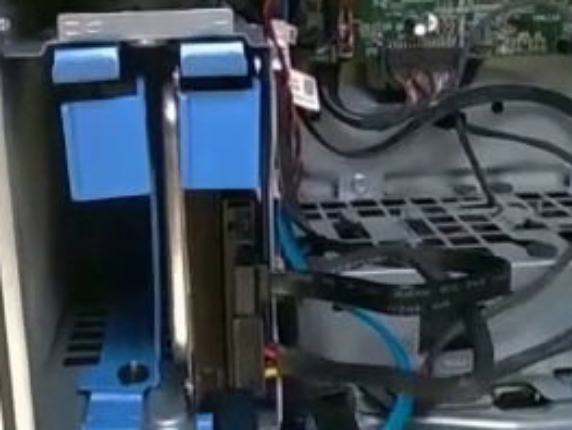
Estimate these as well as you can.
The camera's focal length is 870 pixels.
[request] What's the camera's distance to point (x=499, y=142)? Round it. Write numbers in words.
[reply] Thirty-nine centimetres
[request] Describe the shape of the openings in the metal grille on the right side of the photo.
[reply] The openings are mostly four-sided, laid out in a grid.
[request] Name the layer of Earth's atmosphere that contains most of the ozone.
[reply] Most of the ozone is in the stratosphere.
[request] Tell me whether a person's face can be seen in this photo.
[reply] No, there isn't a person's face in the photo.
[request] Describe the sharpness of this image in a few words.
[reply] Slightly blurry, with soft detail.
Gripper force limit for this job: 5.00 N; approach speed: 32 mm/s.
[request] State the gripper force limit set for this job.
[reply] The gripper force limit is 5.00 N.
